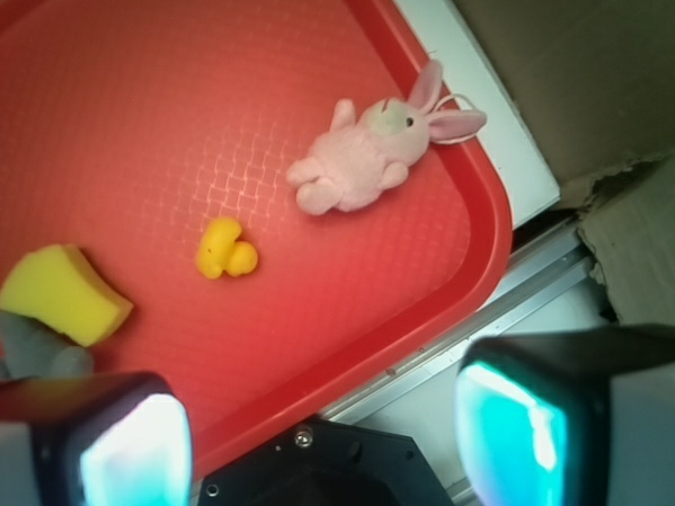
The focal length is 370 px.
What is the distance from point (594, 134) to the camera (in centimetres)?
19.0

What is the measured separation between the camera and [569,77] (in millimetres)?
185

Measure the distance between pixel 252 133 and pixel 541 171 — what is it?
0.18 meters

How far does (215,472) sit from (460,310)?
157mm

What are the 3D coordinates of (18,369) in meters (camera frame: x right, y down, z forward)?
(-0.158, 0.057, 0.165)

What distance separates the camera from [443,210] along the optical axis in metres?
0.21

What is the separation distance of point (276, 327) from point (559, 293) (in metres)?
0.17

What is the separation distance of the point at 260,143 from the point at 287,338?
0.11 m

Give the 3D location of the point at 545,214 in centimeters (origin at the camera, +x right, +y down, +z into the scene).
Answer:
(13.2, -2.4, 23.4)

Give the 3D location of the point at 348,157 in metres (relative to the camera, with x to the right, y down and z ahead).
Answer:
(0.005, -0.045, 0.176)

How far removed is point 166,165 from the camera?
200 millimetres

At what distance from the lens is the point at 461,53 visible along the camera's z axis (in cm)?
22.6

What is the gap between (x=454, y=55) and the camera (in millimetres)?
226

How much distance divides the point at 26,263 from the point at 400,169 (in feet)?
0.61

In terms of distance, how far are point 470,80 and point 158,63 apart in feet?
0.60

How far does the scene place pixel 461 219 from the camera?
0.705 ft

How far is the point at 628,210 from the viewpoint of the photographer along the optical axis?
0.655ft

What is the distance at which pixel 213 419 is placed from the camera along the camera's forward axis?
0.655 feet
